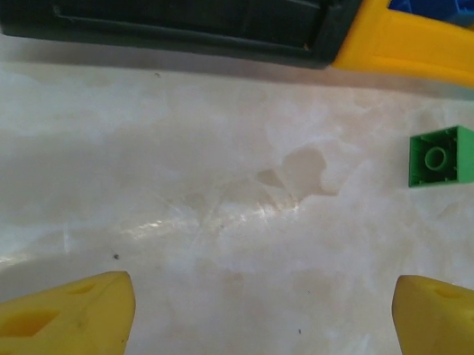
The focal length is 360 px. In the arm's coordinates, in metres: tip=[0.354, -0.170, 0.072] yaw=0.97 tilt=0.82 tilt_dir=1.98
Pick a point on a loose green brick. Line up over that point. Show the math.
Loose green brick: at (447, 159)
Where the gripper would land: (193, 273)
Offset right in the image: about 0.131 m
Offset up in the image: about 0.057 m
Image right, in the arm's axes = (cos(yaw), sin(yaw)) = (cos(0.97), sin(0.97)) = (0.565, 0.825)
Image up, in the arm's axes = (-sin(yaw), cos(yaw)) = (-0.825, 0.565)
Move = offset right * image right + offset up * image up = 0.131 * (0.565, 0.825) + 0.057 * (-0.825, 0.565) = (0.027, 0.140) m
Target = tip + move = (0.354, -0.170) + (0.027, 0.140) = (0.381, -0.030) m
Distance to move = sqrt(0.027^2 + 0.140^2) = 0.143 m
Lined up to begin with (within 0.02 m)? 0.143 >= 0.02, so no
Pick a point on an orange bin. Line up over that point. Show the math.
Orange bin: at (420, 38)
Where the gripper would land: (193, 273)
Offset right in the image: about 0.090 m
Offset up in the image: about 0.107 m
Image right, in the arm's axes = (cos(yaw), sin(yaw)) = (cos(0.97), sin(0.97)) = (0.565, 0.825)
Image up, in the arm's axes = (-sin(yaw), cos(yaw)) = (-0.825, 0.565)
Move = offset right * image right + offset up * image up = 0.090 * (0.565, 0.825) + 0.107 * (-0.825, 0.565) = (-0.037, 0.135) m
Target = tip + move = (0.354, -0.170) + (-0.037, 0.135) = (0.317, -0.035) m
Distance to move = sqrt((-0.037)^2 + 0.135^2) = 0.140 m
Lined up to begin with (within 0.02 m)? 0.140 >= 0.02, so no
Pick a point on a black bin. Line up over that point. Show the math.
Black bin: at (159, 6)
Where the gripper would land: (193, 273)
Offset right in the image: about -0.028 m
Offset up in the image: about 0.089 m
Image right, in the arm's axes = (cos(yaw), sin(yaw)) = (cos(0.97), sin(0.97)) = (0.565, 0.825)
Image up, in the arm's axes = (-sin(yaw), cos(yaw)) = (-0.825, 0.565)
Move = offset right * image right + offset up * image up = -0.028 * (0.565, 0.825) + 0.089 * (-0.825, 0.565) = (-0.089, 0.027) m
Target = tip + move = (0.354, -0.170) + (-0.089, 0.027) = (0.265, -0.143) m
Distance to move = sqrt((-0.089)^2 + 0.027^2) = 0.093 m
Lined up to begin with (within 0.02 m)? 0.093 >= 0.02, so no
